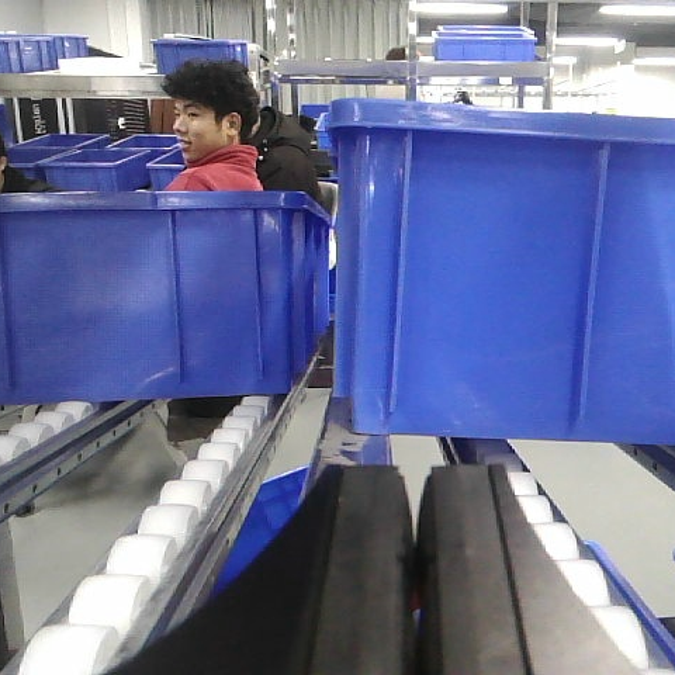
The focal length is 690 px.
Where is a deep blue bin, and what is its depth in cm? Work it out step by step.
Location: (556, 274)
Edges: (593, 439), (604, 116)
Apparent span = √((604 - 593)² + (439 - 116)²) = 323 px
Physical span ≈ 17.6 cm
Distance from the camera = focal length × physical span / apparent span = 690 × 17.6 / 323 = 37.6 cm
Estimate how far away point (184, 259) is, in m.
0.581
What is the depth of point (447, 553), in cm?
8.4
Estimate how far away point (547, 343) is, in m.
0.386
